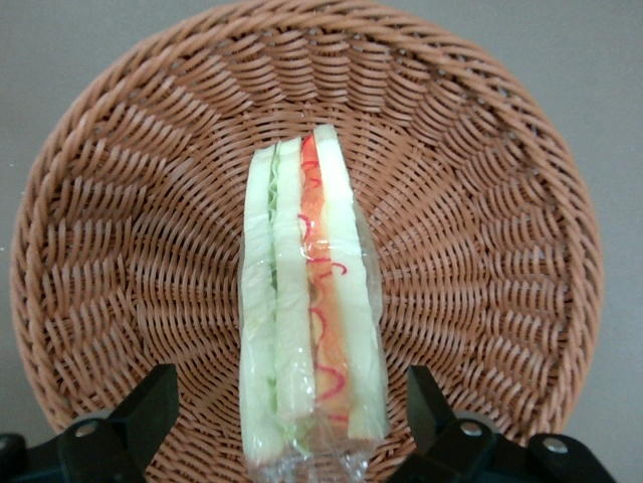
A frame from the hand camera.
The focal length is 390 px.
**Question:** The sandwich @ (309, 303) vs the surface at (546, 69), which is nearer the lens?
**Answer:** sandwich @ (309, 303)

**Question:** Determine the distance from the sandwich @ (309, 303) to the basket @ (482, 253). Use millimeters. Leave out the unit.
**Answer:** 141

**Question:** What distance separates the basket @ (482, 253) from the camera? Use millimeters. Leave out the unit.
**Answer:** 232

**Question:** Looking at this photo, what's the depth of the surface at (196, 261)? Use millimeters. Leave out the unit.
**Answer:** 233

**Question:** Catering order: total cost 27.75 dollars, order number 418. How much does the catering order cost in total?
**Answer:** The catering order costs 27.75 dollars in total.

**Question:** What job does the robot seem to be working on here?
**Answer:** It seems to be picking up a wrapped sandwich from a basket or placing one in it.

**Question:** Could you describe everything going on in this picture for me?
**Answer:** A round, brown woven basket sits on a plain grey surface, with a sandwich in clear wrapping lying inside it. The sandwich has white bread with green and orange-red layers and squiggles of red on the filling. Two black gripper fingers reach in from the bottom corners.

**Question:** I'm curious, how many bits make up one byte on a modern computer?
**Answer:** Eight bits

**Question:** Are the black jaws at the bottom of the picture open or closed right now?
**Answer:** The gripper is open, with its two jaws spread apart.

